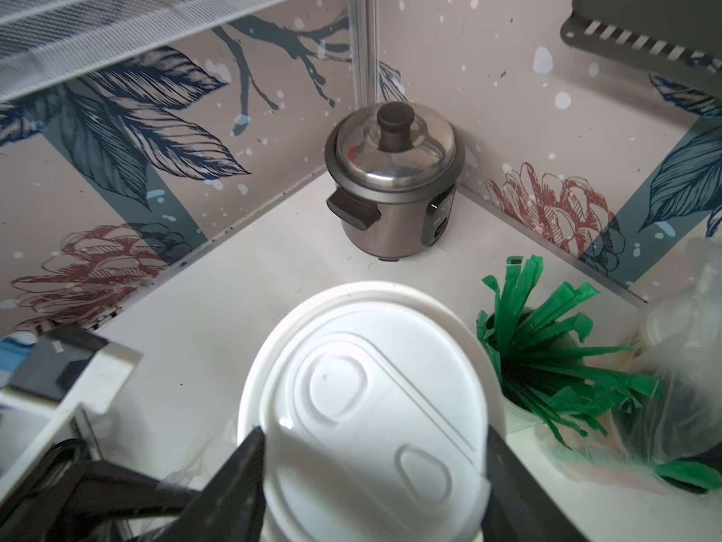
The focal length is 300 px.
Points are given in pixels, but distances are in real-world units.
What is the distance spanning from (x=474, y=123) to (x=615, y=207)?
0.892ft

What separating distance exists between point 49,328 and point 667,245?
100.1cm

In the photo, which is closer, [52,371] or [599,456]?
[52,371]

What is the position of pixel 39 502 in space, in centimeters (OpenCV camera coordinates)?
(-16.7, 11.2, 16.6)

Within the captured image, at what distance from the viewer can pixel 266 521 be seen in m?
0.089

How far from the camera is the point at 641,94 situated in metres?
0.373

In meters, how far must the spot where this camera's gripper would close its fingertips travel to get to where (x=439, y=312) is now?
0.044

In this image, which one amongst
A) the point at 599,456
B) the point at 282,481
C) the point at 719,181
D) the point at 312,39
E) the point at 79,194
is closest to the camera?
the point at 282,481

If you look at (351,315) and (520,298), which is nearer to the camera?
(351,315)

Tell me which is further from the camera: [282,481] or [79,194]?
[79,194]

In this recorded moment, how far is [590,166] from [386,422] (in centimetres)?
54.9

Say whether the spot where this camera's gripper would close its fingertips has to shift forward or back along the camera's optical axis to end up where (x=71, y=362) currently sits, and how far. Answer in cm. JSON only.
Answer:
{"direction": "forward", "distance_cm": 7.5}

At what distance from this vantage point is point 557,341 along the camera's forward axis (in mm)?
317

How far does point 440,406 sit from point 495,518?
0.028 metres

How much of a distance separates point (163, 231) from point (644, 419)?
0.712m

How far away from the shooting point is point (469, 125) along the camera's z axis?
1.900ft

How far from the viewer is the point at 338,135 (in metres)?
0.447

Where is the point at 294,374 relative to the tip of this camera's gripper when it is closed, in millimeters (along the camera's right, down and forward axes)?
(-25, -19, 2)

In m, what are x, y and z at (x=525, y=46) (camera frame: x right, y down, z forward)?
(0.245, -0.310, 0.437)

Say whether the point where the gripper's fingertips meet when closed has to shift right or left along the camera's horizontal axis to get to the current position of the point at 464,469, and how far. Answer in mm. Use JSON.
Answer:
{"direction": "right", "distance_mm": 26}

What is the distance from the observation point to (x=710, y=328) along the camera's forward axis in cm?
20.2

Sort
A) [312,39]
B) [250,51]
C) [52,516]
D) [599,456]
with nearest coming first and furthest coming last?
1. [52,516]
2. [599,456]
3. [250,51]
4. [312,39]

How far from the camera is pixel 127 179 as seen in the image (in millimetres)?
495

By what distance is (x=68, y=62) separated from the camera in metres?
0.313

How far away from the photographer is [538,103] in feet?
1.534

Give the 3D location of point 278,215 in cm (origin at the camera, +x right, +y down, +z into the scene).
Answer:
(-16.7, -10.6, 62.4)

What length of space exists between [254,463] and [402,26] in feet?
2.244
